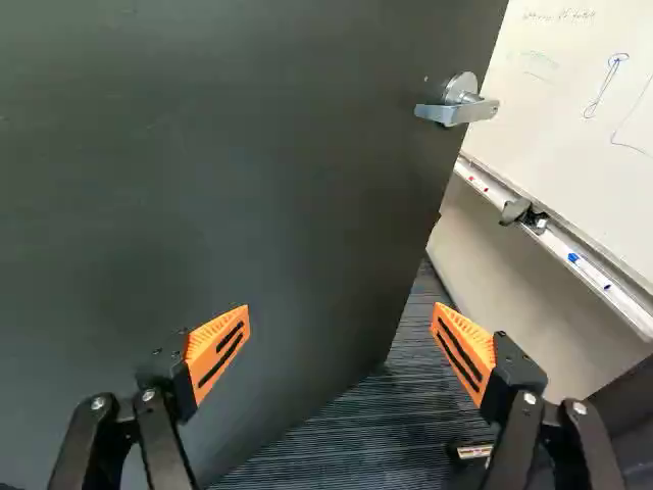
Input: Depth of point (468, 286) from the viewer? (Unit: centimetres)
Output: Measured from the camera, point (468, 286) is 123.8 centimetres away.
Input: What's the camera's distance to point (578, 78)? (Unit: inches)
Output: The range from the camera to point (578, 78) is 24.0 inches.
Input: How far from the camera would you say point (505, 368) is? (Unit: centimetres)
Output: The depth of point (505, 368) is 11.5 centimetres.
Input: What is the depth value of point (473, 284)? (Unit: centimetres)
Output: Point (473, 284) has a depth from the camera of 120.4 centimetres.
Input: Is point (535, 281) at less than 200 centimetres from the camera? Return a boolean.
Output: True
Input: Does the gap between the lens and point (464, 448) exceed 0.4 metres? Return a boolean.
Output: True
